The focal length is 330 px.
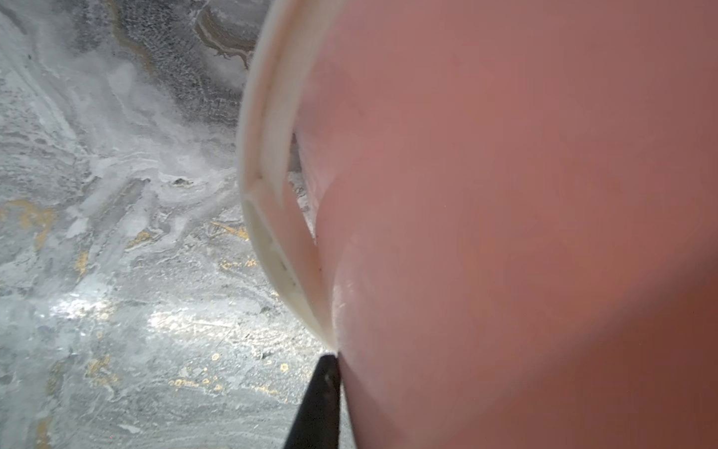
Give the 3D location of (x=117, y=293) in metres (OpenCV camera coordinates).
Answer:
(-0.124, 0.032, 0.177)

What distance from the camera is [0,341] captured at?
0.537 ft

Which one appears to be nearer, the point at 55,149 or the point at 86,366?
the point at 55,149

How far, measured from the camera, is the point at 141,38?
154 millimetres

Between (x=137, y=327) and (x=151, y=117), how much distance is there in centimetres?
10.3

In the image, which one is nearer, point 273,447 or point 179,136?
point 179,136

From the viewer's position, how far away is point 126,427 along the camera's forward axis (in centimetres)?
19.6

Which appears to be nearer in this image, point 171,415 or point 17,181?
point 17,181

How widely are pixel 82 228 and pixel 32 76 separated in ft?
0.220

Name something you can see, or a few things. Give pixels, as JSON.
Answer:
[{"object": "outer pink wall", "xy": [563, 161]}, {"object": "white handle", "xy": [271, 119]}]

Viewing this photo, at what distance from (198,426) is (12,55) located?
0.657ft

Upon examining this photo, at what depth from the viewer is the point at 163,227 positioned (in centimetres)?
17.8

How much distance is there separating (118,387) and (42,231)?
3.38 inches

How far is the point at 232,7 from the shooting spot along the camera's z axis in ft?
0.540

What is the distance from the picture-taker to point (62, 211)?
0.524 ft

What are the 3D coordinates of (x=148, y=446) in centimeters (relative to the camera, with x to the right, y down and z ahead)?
(-11.8, 11.5, 20.3)

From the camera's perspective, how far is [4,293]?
0.159 metres

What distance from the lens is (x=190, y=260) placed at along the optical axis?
18.7 centimetres
